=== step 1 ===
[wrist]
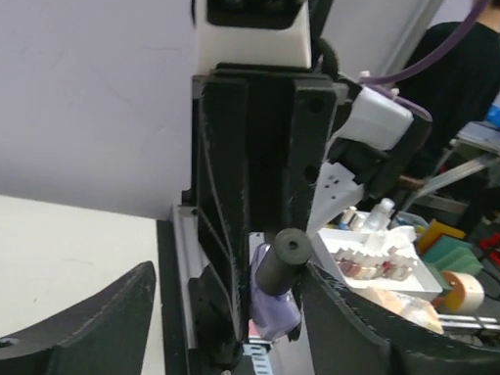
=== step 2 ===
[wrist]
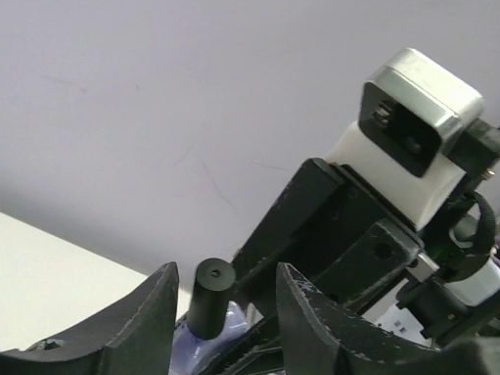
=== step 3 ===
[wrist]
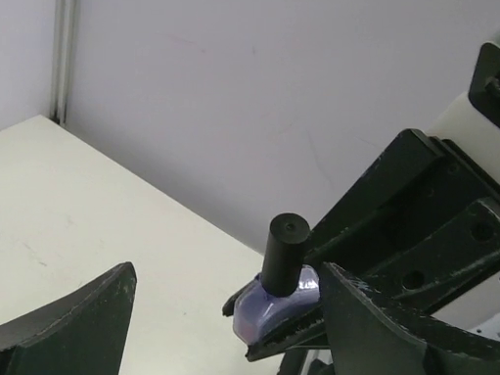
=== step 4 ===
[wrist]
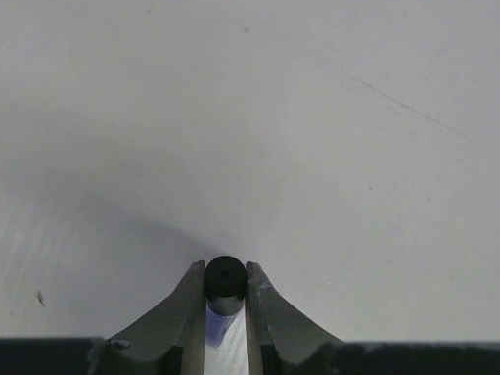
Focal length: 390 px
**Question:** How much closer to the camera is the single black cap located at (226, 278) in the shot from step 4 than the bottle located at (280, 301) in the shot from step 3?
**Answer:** 29 millimeters

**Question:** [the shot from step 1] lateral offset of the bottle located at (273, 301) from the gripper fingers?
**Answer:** right by 20 millimeters

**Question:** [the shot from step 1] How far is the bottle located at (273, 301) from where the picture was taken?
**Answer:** 166 millimeters

